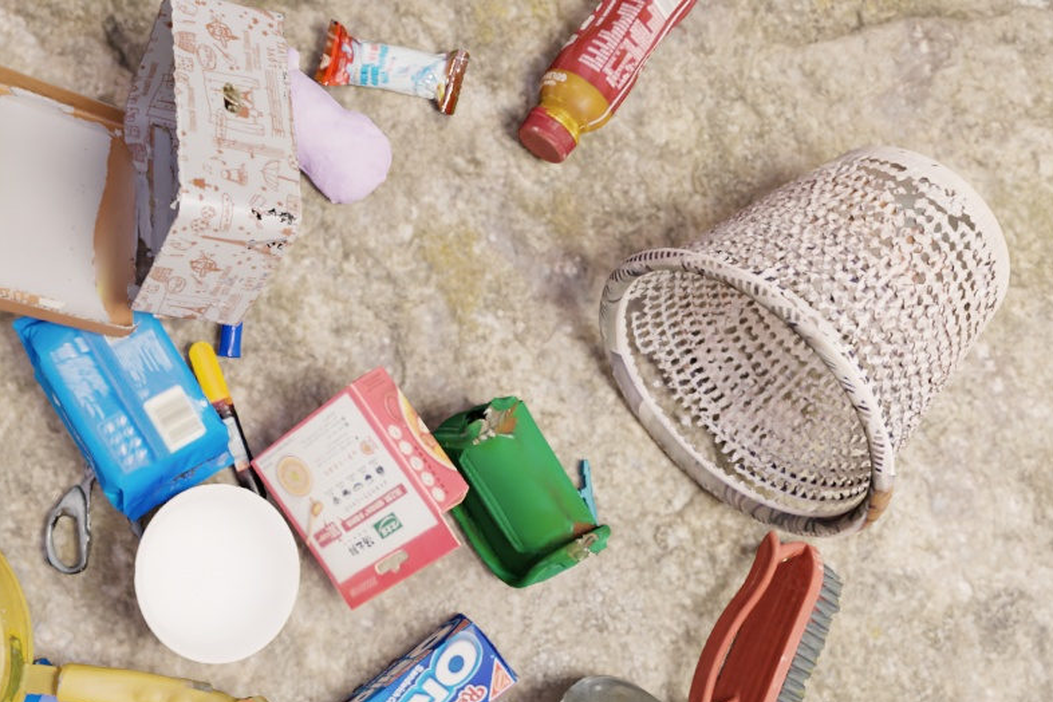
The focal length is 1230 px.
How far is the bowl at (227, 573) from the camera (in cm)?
83.6
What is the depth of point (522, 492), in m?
0.795
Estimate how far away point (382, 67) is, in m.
0.866
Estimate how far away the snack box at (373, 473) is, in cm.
83.1
